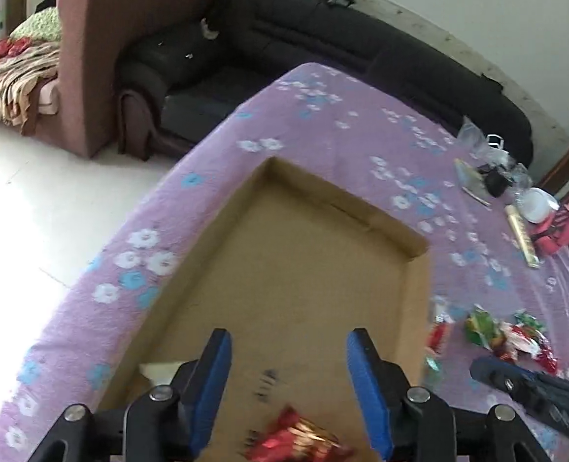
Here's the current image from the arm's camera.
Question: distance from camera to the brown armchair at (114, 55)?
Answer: 93.2 cm

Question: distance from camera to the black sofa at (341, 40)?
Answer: 121.4 cm

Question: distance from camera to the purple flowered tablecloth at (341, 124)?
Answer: 47.9 cm

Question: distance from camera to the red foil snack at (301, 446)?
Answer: 15.6 cm

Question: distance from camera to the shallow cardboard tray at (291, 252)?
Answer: 28.4 cm

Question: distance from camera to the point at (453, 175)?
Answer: 51.8 cm

